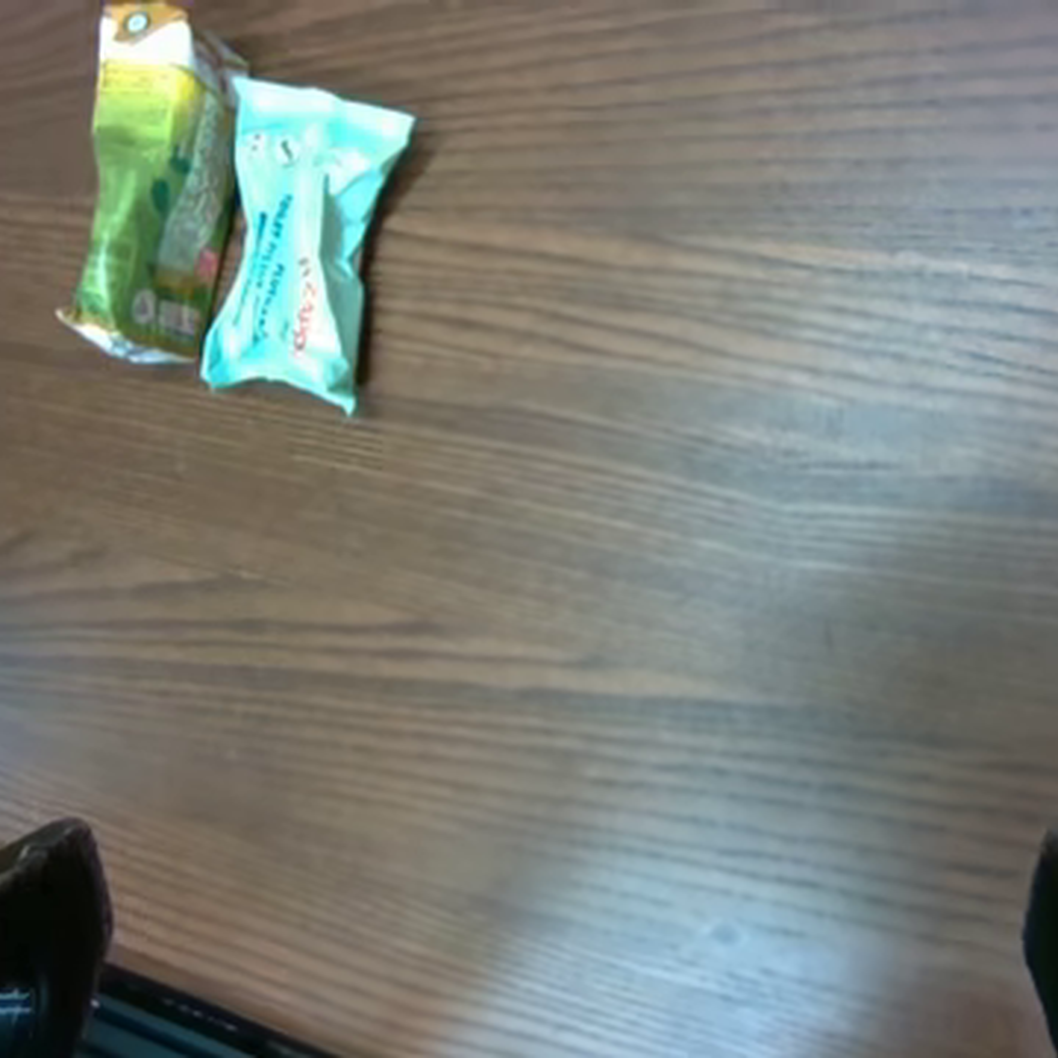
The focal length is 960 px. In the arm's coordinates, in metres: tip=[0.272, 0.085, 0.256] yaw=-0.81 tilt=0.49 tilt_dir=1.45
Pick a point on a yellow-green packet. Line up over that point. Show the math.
Yellow-green packet: at (136, 312)
Where the gripper would land: (798, 581)
Gap right in the image ≈ -0.258 m
Gap up in the image ≈ 0.102 m
Image right, in the arm's axes = (cos(yaw), sin(yaw)) = (cos(-0.81), sin(-0.81)) = (0.689, -0.724)
Image up, in the arm's axes = (-sin(yaw), cos(yaw)) = (0.724, 0.689)
Move = gap right * image right + gap up * image up = -0.258 * (0.689, -0.724) + 0.102 * (0.724, 0.689) = (-0.104, 0.257) m
Target = tip + move = (0.272, 0.085) + (-0.104, 0.257) = (0.168, 0.342) m
Length of the move = sqrt((-0.104)^2 + 0.257^2) = 0.277 m
Lined up to begin with (within 0.02 m)? 0.277 >= 0.02, so no
